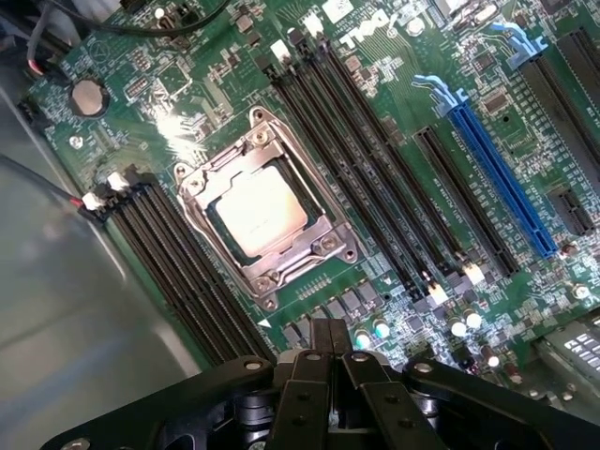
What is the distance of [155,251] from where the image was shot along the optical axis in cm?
22.4

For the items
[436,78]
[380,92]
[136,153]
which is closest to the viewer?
[436,78]

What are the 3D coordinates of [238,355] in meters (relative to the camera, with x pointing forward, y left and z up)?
(0.228, 0.038, -0.078)

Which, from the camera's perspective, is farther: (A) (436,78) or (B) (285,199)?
(B) (285,199)

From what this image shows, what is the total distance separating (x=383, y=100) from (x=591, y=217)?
4.87 inches

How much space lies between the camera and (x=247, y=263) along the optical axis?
0.706ft

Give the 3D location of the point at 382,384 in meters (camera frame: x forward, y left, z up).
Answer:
(0.090, -0.020, -0.038)

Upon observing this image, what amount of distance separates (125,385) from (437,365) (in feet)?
0.51

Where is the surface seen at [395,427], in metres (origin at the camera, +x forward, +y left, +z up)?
(0.073, -0.019, -0.040)

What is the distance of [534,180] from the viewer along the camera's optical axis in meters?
0.19

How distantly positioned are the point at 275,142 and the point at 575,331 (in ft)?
0.62

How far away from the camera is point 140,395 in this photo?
189 mm

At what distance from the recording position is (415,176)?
199 millimetres

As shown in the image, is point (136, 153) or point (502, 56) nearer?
point (502, 56)

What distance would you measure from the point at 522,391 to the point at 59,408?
22.4 centimetres

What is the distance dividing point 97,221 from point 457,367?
22.7 centimetres

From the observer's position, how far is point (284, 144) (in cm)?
20.4

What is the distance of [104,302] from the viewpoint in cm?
20.1

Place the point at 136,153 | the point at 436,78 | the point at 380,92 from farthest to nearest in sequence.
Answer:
the point at 136,153, the point at 380,92, the point at 436,78

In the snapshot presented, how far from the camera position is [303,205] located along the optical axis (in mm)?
205

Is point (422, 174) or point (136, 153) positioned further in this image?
point (136, 153)

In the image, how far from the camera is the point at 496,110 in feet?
0.62

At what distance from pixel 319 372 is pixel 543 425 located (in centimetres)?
5.1
